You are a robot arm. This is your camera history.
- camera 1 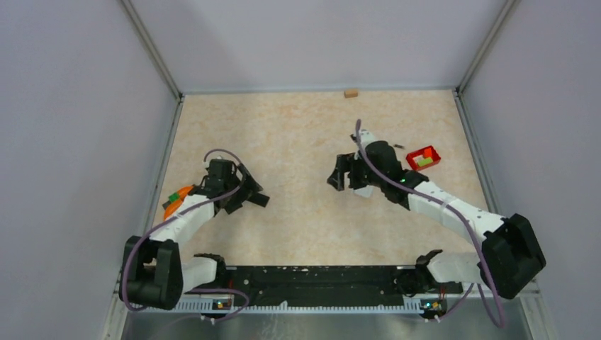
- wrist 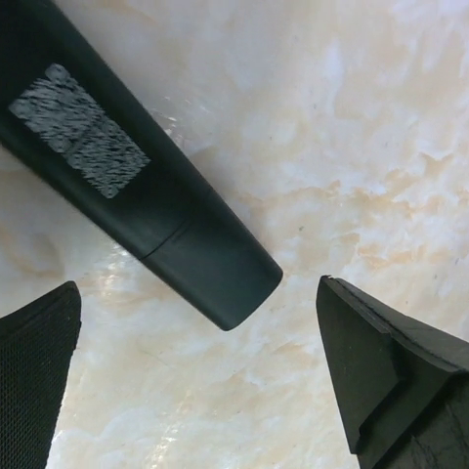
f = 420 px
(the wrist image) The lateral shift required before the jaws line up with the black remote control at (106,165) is 31 mm to the left.
